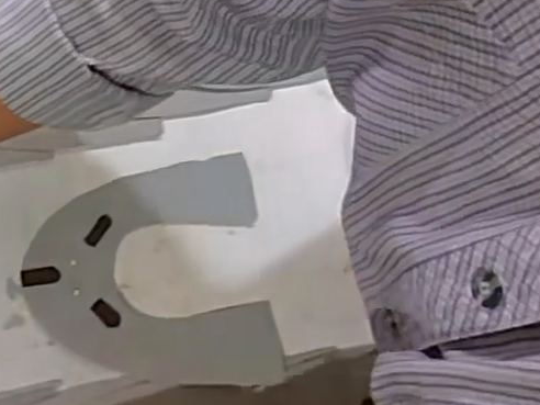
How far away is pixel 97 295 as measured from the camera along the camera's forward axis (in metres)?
0.465

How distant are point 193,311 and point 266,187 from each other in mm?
99

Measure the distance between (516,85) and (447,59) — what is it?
0.024 meters

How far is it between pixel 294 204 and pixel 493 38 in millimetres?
287

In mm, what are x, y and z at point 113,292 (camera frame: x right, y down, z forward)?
(-103, 60, 469)

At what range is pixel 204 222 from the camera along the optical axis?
0.500 metres

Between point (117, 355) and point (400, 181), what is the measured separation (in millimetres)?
243

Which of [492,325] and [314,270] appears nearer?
[492,325]

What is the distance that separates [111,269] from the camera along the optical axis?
473 millimetres

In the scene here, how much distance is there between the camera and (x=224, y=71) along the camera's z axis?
0.362 metres

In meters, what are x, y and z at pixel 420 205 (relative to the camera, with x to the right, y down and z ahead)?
(0.052, 0.000, 0.291)

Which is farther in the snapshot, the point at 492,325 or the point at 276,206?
the point at 276,206

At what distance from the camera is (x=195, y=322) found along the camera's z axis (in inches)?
18.86

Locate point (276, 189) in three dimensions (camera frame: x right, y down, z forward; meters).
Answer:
(0.001, -0.010, 0.513)

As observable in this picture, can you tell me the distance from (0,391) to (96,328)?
0.071 metres

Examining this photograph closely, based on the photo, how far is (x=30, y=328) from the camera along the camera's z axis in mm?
451

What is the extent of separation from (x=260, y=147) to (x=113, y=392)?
0.193 meters

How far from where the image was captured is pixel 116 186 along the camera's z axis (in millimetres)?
491

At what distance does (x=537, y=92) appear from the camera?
23.5 cm

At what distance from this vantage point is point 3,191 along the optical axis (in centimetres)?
47.1
